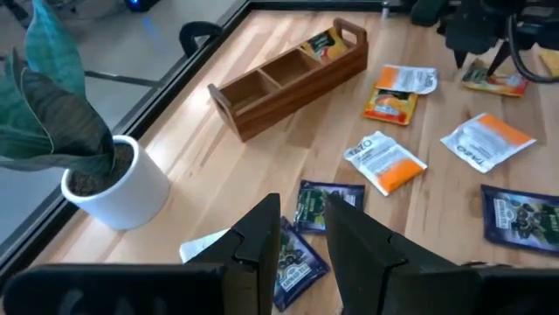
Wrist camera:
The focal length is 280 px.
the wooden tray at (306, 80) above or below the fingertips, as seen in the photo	Above.
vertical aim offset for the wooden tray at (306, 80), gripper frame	Up by 2.4 centimetres.
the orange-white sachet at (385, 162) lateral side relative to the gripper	Right.
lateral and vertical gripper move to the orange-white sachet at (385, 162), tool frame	Right by 11.6 centimetres, then down by 6.5 centimetres.
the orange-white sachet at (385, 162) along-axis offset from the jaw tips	22.7 centimetres.
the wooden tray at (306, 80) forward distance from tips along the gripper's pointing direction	33.2 centimetres.
